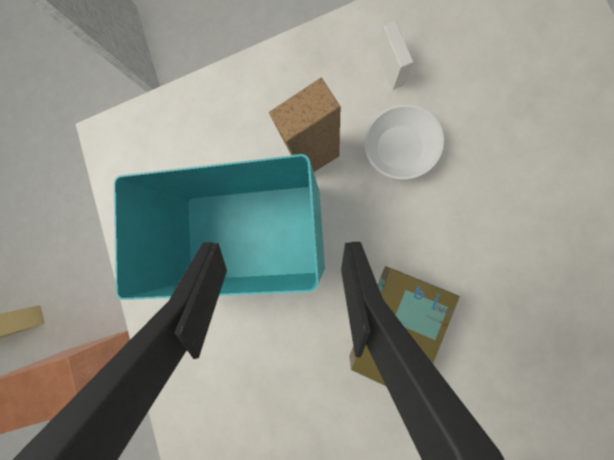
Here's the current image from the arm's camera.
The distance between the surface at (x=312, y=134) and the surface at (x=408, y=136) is 14.1 centimeters.
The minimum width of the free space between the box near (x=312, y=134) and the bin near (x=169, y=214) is 1.0 centimeters.
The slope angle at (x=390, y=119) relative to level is 48 degrees.
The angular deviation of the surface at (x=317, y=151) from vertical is 0 degrees.
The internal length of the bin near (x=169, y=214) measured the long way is 17.3 centimeters.
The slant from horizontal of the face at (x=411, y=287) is 0 degrees.
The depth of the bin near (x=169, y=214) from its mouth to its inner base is 10.5 centimeters.
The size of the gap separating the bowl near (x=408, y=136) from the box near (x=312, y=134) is 2.8 centimeters.
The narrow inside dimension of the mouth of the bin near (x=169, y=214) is 10.6 centimeters.
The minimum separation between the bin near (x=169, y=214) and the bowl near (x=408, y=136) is 6.4 centimeters.
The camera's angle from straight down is 8 degrees.
